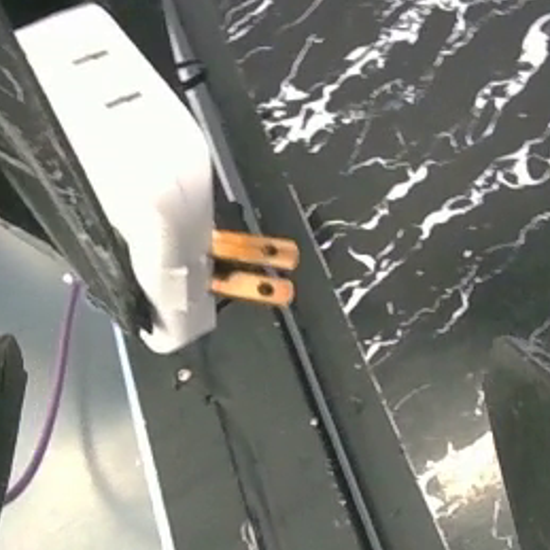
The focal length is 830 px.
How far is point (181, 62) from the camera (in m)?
0.662
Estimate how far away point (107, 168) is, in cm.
14.7
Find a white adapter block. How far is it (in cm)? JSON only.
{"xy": [139, 143], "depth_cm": 14.5}
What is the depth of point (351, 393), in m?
0.482
